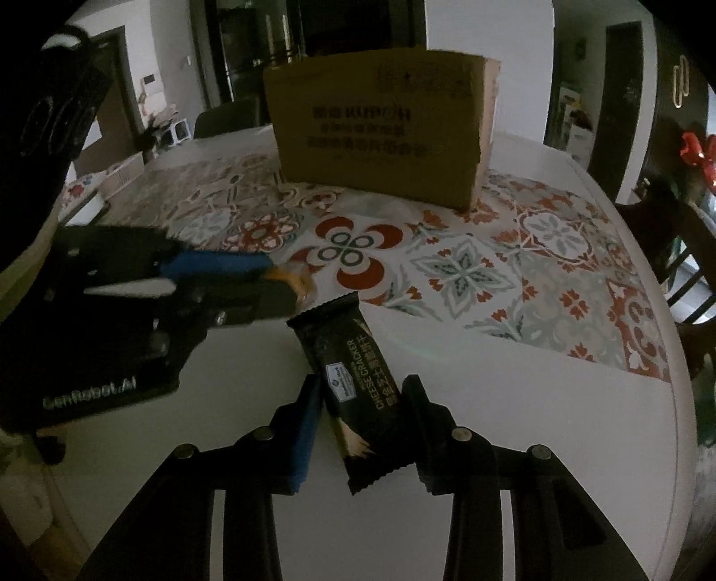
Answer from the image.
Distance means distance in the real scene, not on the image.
The spot at pixel (522, 275) lies at a distance from the spot at pixel (539, 263) of about 0.029 meters.
In terms of distance to the camera, between the spot at pixel (546, 338) and the spot at pixel (346, 276) the larger belongs to the spot at pixel (346, 276).
The estimated depth of the spot at pixel (348, 339) from the camera is 0.128 meters.
From the viewpoint of this photo, the spot at pixel (274, 241) is 0.228 meters away.
